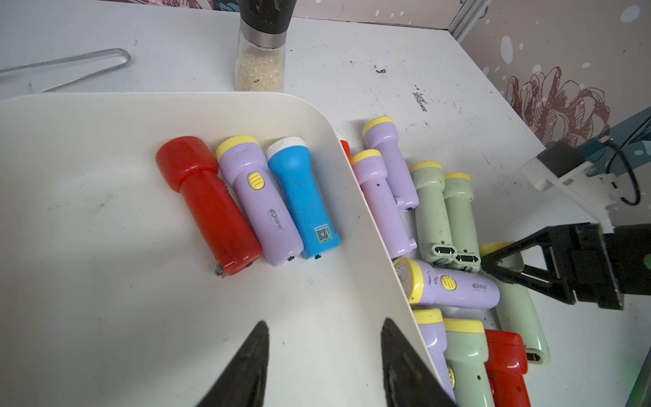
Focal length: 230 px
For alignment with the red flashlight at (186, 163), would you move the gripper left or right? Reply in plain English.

Left, that's it.

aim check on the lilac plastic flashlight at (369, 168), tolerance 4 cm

No

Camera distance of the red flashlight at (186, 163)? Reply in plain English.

Looks like 19.9 cm.

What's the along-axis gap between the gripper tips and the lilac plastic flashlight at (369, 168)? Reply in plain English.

19.0 cm ahead.

